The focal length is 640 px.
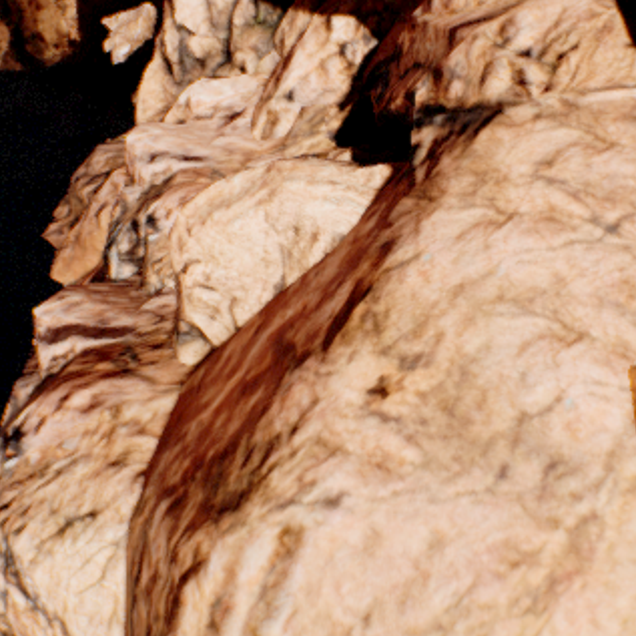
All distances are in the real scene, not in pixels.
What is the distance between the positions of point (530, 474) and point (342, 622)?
1659mm

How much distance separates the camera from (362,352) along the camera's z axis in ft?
17.2

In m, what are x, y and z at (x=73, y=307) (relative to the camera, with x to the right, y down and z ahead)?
(-3.61, -0.22, 10.19)

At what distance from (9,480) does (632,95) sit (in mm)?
7762

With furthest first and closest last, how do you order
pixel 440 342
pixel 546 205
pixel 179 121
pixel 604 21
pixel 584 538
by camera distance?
1. pixel 179 121
2. pixel 604 21
3. pixel 546 205
4. pixel 440 342
5. pixel 584 538

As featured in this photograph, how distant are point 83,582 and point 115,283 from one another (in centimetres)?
570

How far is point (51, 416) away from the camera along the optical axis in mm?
7986

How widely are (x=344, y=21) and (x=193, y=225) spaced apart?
6.95 m

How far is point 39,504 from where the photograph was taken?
718cm

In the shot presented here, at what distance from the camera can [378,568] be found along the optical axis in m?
4.60

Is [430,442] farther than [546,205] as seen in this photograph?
No

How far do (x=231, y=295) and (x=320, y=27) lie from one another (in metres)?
7.62

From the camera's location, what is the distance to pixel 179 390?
798cm

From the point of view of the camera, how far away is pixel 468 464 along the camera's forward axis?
189 inches

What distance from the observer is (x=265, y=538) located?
4.72 metres

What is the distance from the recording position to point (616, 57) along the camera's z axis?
258 inches

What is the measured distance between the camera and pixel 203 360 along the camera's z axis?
8.42 m

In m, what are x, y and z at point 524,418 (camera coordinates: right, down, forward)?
(1.61, 0.75, 4.89)

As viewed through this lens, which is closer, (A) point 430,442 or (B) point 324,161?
(A) point 430,442

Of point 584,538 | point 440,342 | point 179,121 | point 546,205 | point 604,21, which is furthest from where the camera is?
point 179,121

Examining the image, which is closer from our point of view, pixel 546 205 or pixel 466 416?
pixel 466 416

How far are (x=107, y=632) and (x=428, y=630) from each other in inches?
136

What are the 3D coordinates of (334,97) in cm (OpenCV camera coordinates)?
(35, -436, 1225)
